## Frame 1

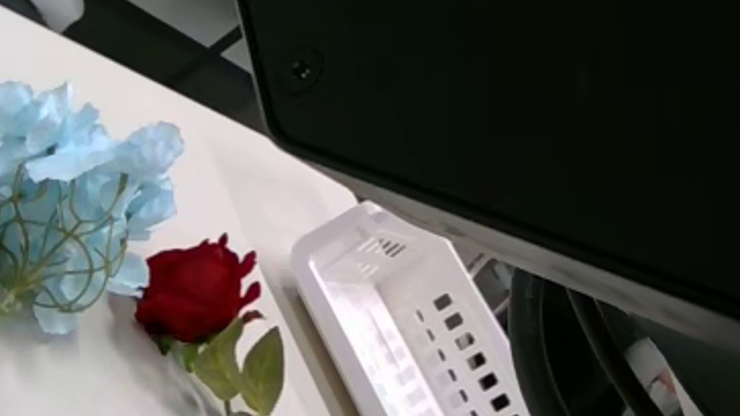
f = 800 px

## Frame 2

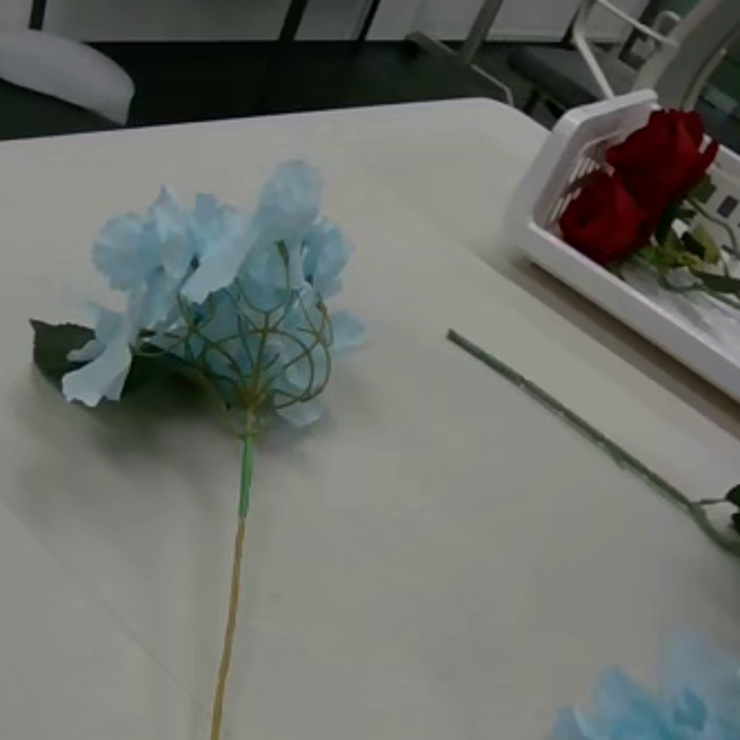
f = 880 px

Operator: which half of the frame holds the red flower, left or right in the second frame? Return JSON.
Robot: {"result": "right"}
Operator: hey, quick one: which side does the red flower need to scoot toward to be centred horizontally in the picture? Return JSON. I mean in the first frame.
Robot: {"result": "right"}
